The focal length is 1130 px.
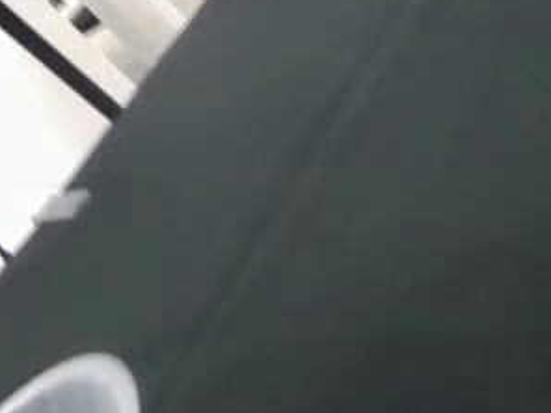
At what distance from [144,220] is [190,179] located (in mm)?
32

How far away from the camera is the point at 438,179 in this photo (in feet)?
1.394

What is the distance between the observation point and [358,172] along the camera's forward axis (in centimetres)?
47.2

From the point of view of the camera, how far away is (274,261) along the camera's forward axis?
467 millimetres

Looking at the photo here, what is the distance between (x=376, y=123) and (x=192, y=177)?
5.15 inches

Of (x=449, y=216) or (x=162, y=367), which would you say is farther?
(x=162, y=367)

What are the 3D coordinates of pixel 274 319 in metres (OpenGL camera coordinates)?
(0.000, -0.043, -0.436)

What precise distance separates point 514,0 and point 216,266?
0.564 feet

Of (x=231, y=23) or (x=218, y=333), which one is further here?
(x=231, y=23)

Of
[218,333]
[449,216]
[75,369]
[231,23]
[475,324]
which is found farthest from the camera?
[231,23]

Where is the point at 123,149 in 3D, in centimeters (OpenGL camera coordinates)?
(-8.8, 3.3, -68.2)

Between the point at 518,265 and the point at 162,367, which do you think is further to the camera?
the point at 162,367

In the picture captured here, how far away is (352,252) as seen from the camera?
0.431m

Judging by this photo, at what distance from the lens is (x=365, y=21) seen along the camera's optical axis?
0.574 meters

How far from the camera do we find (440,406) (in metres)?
0.335

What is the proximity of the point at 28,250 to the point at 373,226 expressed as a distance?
11.62 inches

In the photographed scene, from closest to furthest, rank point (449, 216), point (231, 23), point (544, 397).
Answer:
point (544, 397) < point (449, 216) < point (231, 23)

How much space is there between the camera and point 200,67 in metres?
0.693

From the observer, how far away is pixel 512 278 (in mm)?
354

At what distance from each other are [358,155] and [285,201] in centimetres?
4.0

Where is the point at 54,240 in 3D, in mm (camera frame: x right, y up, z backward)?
(-122, -20, -654)

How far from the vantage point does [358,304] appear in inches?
15.91

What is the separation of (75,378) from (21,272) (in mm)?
475
